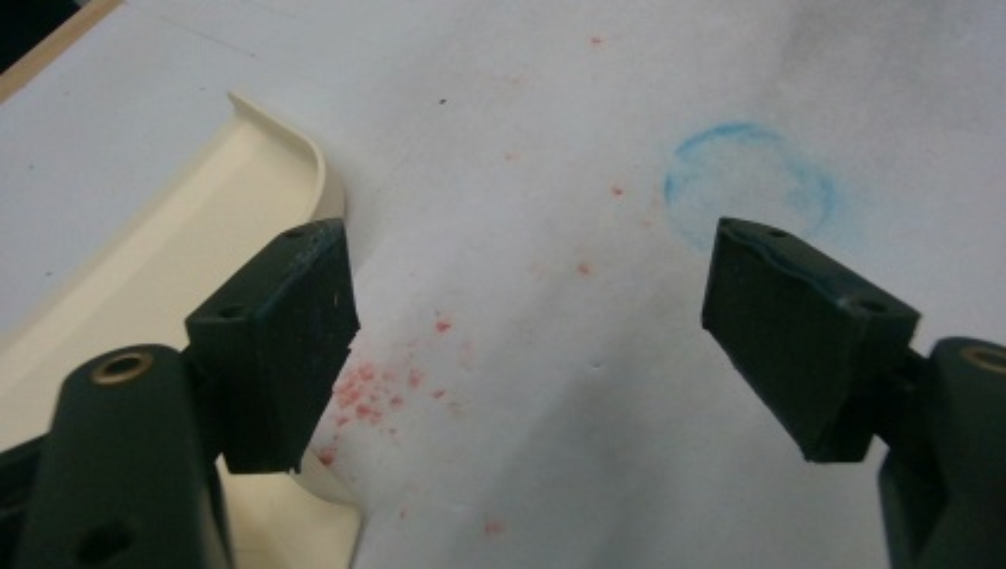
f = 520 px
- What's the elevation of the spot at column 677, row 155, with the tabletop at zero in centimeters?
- It's 0.0 centimetres up.
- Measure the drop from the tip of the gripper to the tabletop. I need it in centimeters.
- I'd estimate 4.5 centimetres.
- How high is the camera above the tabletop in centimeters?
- The camera is at 13.6 centimetres.
